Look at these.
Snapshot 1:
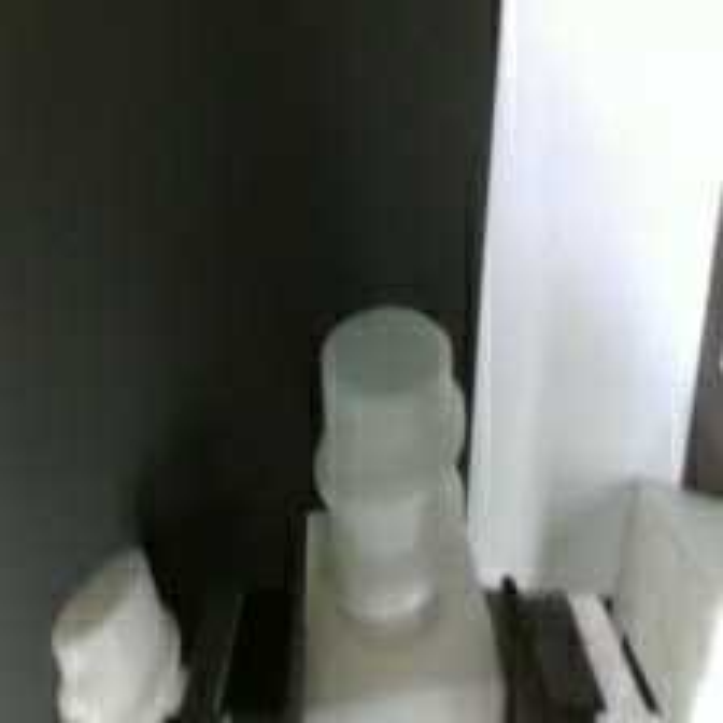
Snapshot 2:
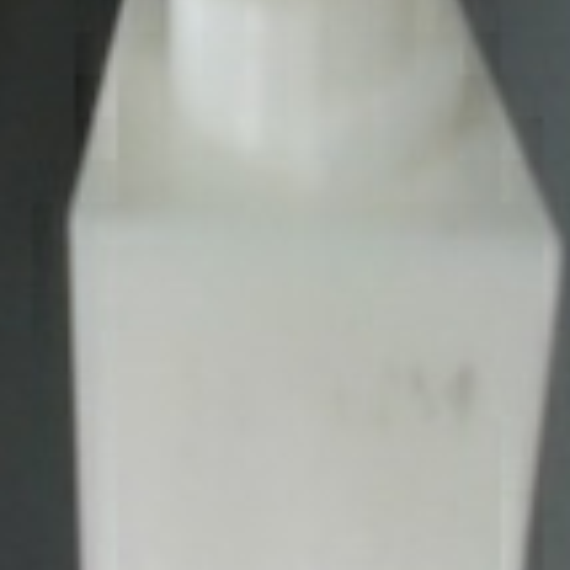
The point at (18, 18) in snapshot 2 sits 5.1 inches from the camera.
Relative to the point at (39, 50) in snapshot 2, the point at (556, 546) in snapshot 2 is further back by 1.0 inches.
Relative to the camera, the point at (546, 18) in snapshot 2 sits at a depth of 5.1 inches.
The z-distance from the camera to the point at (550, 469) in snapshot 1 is 5.3 inches.
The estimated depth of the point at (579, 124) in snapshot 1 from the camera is 4.7 inches.
